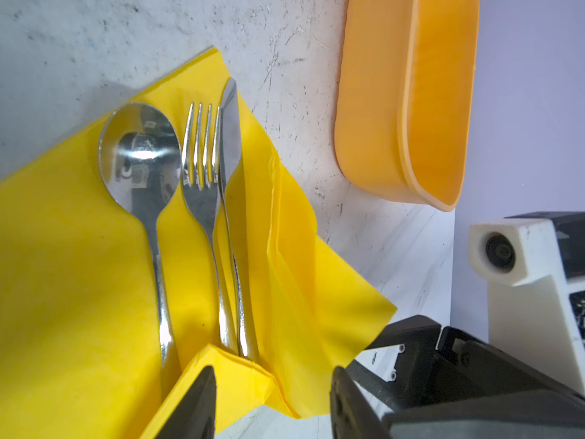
Suppose a coordinate system puts the knife near 230,159 at a lower x than the spoon near 138,144. Toward which image side, left or right, does x increase?
left
Turn this photo 90° to the right: does the spoon near 138,144 end up above or below the knife near 230,159?
above
